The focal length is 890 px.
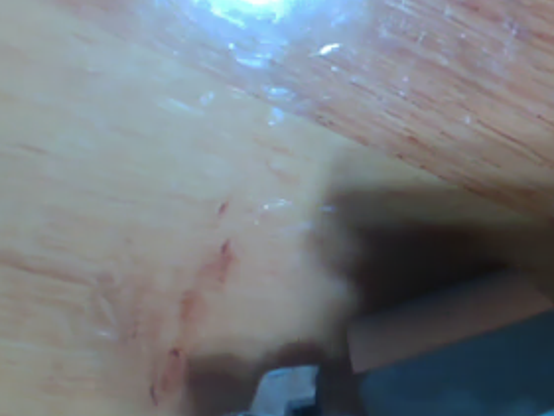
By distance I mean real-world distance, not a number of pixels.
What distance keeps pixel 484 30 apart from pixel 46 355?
0.501ft

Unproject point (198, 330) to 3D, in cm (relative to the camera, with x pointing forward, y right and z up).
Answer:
(25.6, -2.2, -3.5)

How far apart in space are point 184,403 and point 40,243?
6.1 cm

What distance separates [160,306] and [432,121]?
0.093m

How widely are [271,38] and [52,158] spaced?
6.9 centimetres

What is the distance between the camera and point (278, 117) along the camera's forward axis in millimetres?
247

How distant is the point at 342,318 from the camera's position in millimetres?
254

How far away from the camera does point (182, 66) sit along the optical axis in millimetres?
246

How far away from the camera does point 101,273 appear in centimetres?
25.5

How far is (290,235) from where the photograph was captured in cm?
25.1

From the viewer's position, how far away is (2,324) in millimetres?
258

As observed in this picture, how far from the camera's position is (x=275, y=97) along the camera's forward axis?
246mm

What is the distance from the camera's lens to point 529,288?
22.0cm

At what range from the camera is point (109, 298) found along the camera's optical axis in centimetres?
25.6

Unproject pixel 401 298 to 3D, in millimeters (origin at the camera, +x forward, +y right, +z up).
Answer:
(253, 35, -26)

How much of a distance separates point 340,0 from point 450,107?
4.2cm

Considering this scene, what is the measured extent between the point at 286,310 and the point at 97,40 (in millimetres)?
92

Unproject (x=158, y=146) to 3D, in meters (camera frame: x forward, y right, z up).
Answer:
(0.250, -0.033, 0.017)
